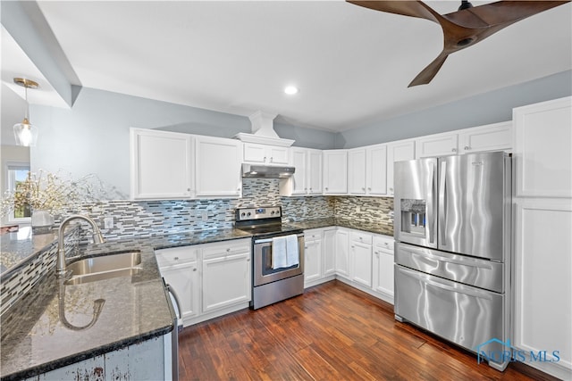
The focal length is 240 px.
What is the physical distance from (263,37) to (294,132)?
242 centimetres

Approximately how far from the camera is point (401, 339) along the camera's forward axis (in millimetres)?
2334

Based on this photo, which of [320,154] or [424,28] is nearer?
[424,28]

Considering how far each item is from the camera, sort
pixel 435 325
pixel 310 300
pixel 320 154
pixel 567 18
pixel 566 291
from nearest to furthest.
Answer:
1. pixel 567 18
2. pixel 566 291
3. pixel 435 325
4. pixel 310 300
5. pixel 320 154

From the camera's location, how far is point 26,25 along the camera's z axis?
1422mm

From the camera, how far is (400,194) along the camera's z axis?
8.64 feet

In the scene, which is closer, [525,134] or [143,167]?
[525,134]

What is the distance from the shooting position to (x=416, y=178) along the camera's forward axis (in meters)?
2.48

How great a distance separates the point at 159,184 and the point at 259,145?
1346 mm

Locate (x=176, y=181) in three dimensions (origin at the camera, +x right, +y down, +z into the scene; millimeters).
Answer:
(-1234, -101, 2650)

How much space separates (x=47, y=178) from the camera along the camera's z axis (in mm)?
2260

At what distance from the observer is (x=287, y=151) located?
11.6 feet

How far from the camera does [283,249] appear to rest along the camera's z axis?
9.91 feet

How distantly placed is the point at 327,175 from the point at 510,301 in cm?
259

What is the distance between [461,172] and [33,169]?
4.02 meters

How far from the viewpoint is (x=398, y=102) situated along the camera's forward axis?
2.96 meters

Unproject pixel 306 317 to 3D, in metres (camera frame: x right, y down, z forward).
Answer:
(0.23, 1.48, 2.73)

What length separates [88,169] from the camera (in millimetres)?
2471

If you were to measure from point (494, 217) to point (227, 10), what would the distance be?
2539mm

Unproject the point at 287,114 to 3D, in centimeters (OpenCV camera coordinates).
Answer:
(2, -111, 343)

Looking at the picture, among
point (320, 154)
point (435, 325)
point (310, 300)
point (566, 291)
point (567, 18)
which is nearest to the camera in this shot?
point (567, 18)

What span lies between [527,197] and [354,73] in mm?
1791

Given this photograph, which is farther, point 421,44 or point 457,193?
point 457,193
